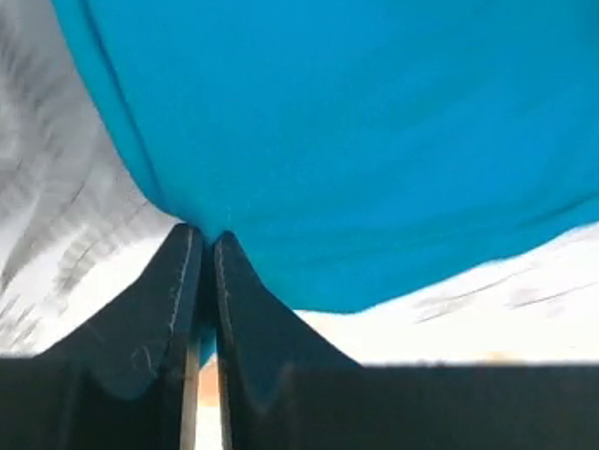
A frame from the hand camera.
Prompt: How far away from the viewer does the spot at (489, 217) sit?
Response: around 29.5 centimetres

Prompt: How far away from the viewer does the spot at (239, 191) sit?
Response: around 24.2 centimetres

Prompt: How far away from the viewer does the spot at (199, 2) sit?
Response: around 22.8 centimetres

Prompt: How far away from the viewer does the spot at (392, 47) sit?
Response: around 25.9 centimetres

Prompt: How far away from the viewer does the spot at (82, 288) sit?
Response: around 25.5 centimetres

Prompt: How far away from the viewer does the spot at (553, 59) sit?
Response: around 28.9 centimetres

